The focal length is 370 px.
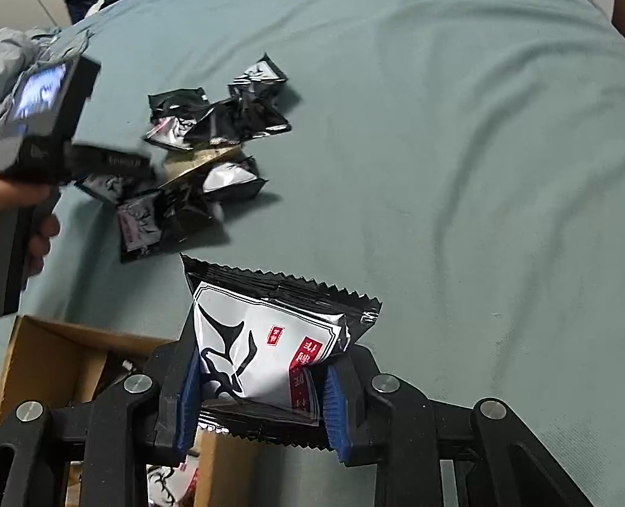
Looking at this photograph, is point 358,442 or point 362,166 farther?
point 362,166

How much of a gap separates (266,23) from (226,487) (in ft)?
1.79

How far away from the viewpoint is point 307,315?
9.5 centimetres

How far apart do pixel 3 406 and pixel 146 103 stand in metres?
0.40

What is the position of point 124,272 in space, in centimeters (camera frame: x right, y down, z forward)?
(-16.7, 1.9, 30.0)

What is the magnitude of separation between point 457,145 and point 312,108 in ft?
0.48

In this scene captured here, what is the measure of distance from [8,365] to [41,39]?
116.0cm

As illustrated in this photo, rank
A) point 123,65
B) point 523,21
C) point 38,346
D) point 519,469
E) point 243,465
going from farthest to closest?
point 123,65, point 523,21, point 38,346, point 243,465, point 519,469

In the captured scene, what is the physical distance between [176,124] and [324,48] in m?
0.20

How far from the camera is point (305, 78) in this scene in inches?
14.68

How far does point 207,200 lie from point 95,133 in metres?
0.27

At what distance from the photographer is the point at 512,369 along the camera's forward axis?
0.669 feet

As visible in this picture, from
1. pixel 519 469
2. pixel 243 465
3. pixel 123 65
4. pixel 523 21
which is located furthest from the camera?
pixel 123 65

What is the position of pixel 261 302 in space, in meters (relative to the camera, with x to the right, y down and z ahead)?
(-0.013, 0.013, 0.096)

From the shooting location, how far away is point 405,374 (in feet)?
0.73

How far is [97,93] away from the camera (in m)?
0.49

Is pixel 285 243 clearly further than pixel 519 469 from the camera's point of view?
Yes

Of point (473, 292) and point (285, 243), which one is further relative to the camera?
point (285, 243)

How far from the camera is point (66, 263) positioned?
0.32 m

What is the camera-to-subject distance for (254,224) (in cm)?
29.7

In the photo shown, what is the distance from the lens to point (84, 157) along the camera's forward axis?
0.22m

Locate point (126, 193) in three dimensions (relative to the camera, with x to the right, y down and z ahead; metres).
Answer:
(-0.181, -0.057, 0.325)

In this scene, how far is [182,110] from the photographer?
363mm
